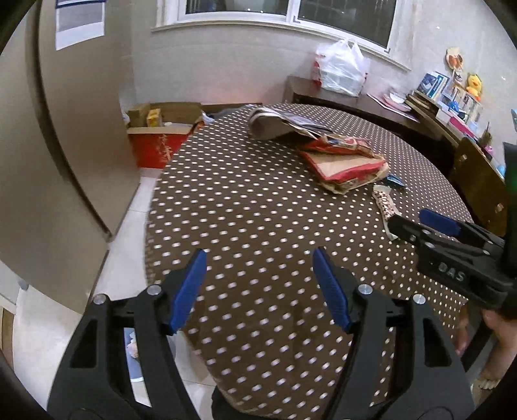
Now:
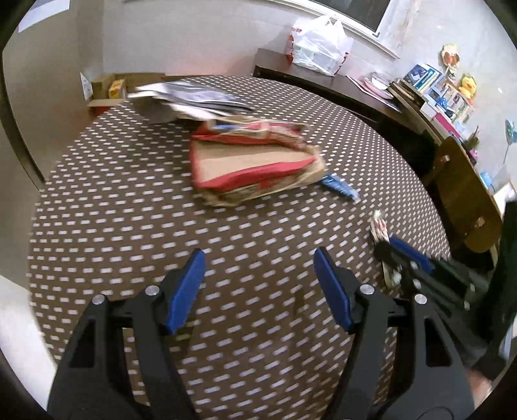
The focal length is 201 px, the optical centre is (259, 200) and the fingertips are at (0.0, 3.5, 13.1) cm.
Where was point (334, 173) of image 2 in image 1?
[391, 173]
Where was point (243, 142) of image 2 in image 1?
[342, 152]
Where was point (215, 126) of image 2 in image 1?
[328, 141]
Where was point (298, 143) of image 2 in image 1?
[371, 152]
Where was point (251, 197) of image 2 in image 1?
[353, 187]
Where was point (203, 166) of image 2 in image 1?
[323, 167]
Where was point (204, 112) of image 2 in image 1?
[310, 132]
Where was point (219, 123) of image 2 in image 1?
[329, 139]
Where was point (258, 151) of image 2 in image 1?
[350, 158]
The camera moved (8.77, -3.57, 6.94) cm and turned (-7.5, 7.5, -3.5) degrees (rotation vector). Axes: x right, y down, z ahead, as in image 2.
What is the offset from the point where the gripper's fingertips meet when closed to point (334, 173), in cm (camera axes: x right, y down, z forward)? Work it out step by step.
Match in image 1: (391, 173)
Lens distortion: too large to triangulate
Estimated depth: about 22.0 cm
Right of the camera: about 8.6 cm
Down from the camera: about -3.0 cm
Offset = (right, down, depth) - fingertips = (8.6, -3.0, 22.0) - (0.0, 3.5, 13.1) = (8.6, -6.5, 8.9) cm
Is that point where the fingertips would close? no
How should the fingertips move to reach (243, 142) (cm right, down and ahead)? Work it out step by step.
Match in image 1: (342, 152)
Lens distortion: too large to triangulate
Estimated depth: about 15.5 cm
Right of the camera = (x - centre x) * depth / focal length = (243 - 259) * 15.5 / 201 = -1.2 cm
Down from the camera = (y - centre y) * depth / focal length = (142 - 200) * 15.5 / 201 = -4.5 cm
Offset = (right, down, depth) - fingertips = (-1.2, -4.5, 15.5) - (0.0, 3.5, 13.1) = (-1.2, -8.0, 2.4) cm
Is that point where the fingertips would close? no
